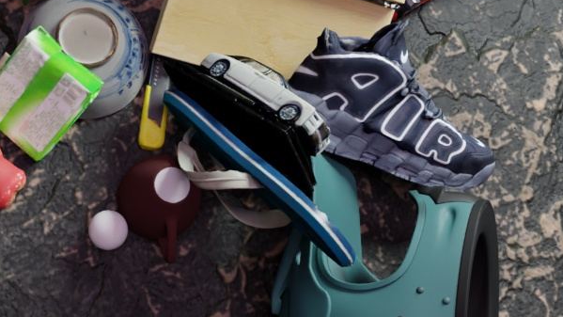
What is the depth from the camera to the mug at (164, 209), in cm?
87.3
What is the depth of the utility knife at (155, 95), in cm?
95.3
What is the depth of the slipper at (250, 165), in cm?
82.5
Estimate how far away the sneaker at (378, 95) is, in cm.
91.2
